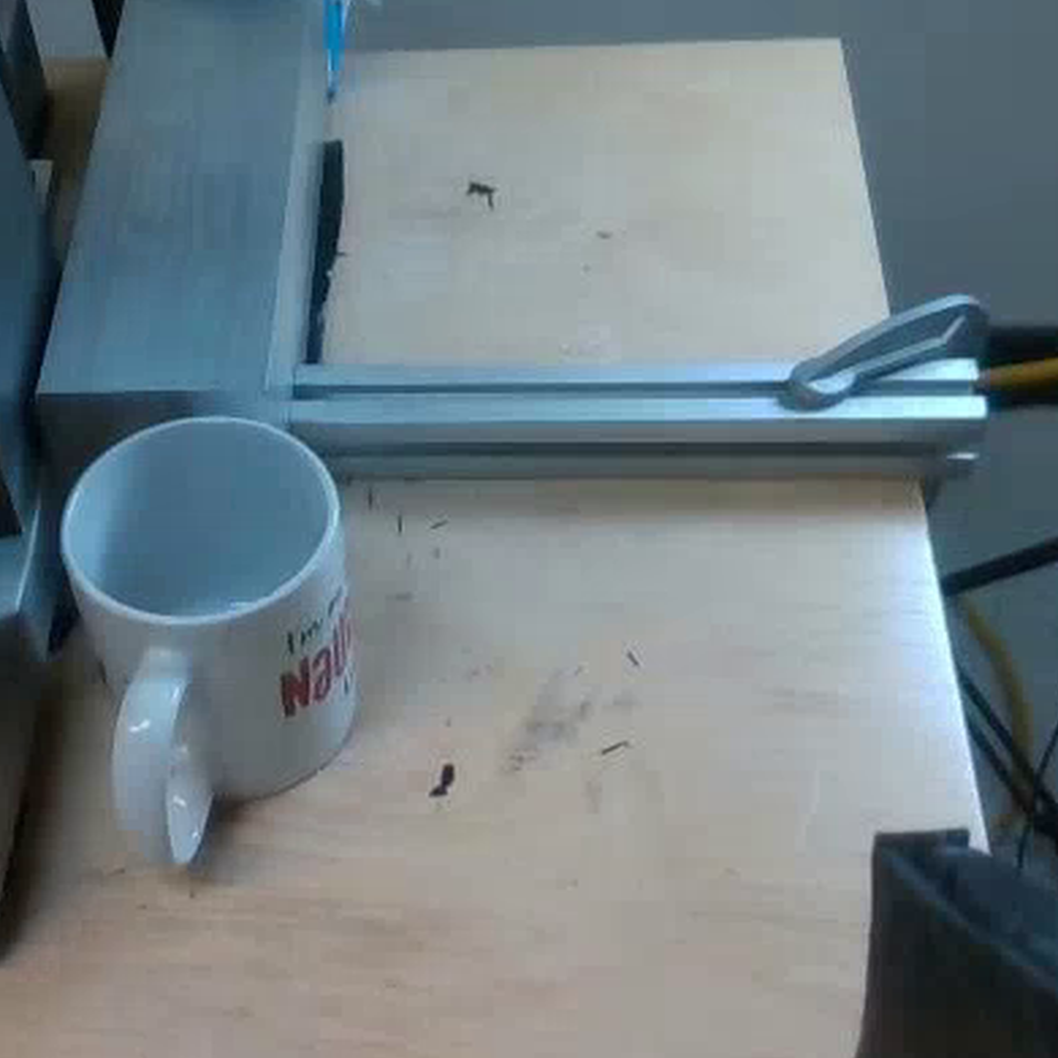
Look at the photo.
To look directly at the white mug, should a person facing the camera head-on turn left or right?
right
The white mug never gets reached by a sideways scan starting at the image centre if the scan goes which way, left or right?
right
